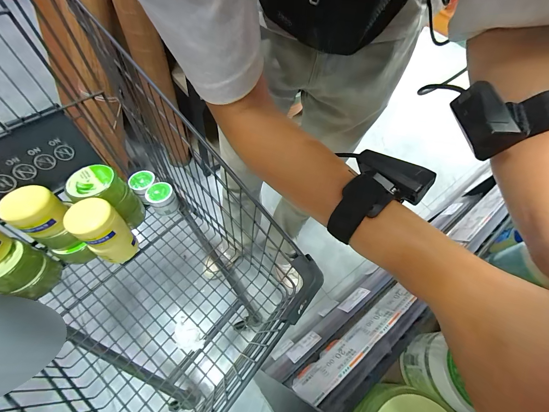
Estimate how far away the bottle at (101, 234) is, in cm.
52.2
